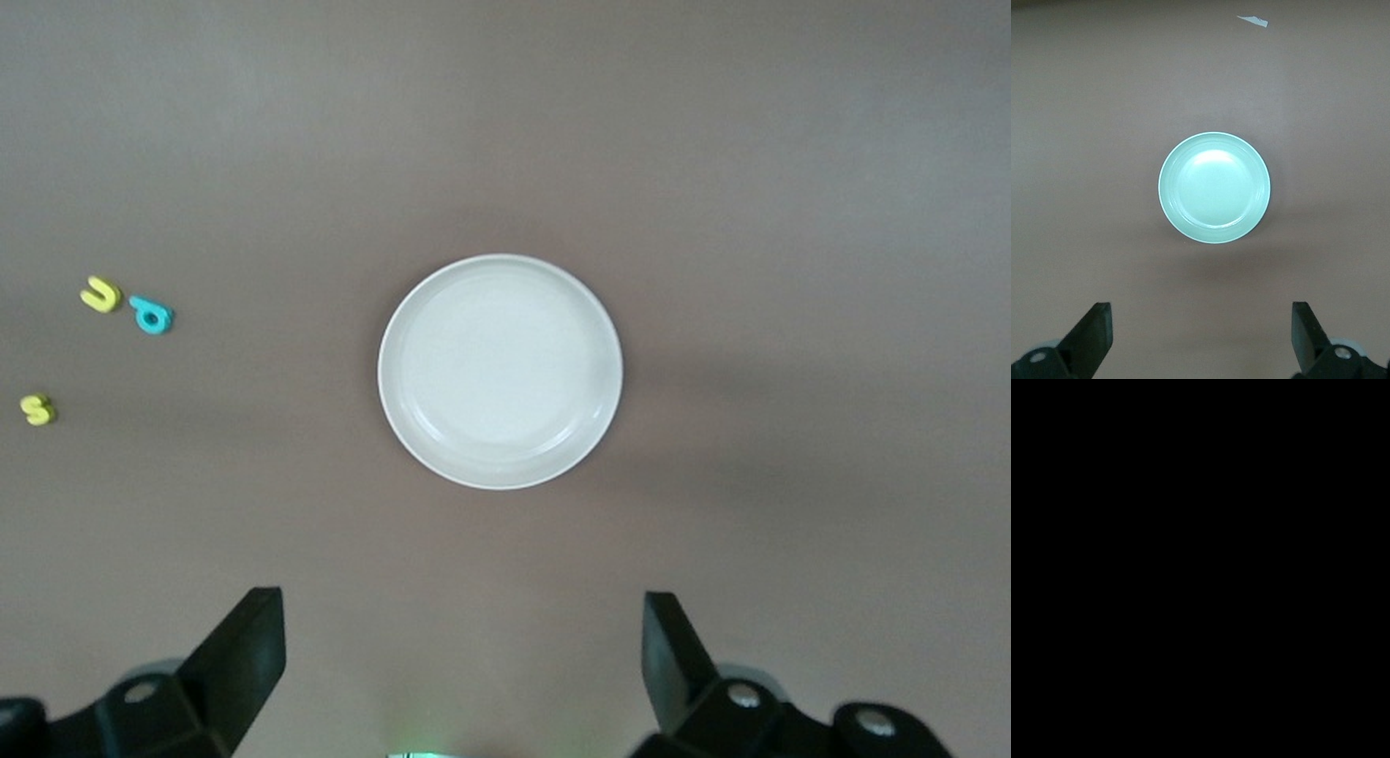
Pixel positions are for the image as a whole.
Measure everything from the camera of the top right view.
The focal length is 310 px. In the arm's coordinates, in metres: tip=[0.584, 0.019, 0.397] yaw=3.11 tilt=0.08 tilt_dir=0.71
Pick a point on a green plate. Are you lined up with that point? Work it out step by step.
Green plate: pixel (1214, 186)
Going straight down, the gripper lands at: (1228, 197)
Error right in the picture: about -0.025 m
Error up in the picture: about 0.019 m
Picture right, in the arm's axes = (cos(yaw), sin(yaw)) = (cos(3.11), sin(3.11)) = (-1.000, 0.032)
Picture up, in the arm's axes = (-sin(yaw), cos(yaw)) = (-0.032, -1.000)
Move = error right * picture right + error up * picture up = -0.025 * (-1.000, 0.032) + 0.019 * (-0.032, -1.000) = (0.024, -0.020) m
Goal = tip + move = (0.584, 0.019) + (0.024, -0.020) = (0.608, -0.001) m
Length of the move = sqrt(0.024^2 + (-0.020)^2) = 0.031 m
Lined up (within 0.02 m)? 0.031 >= 0.02, so no
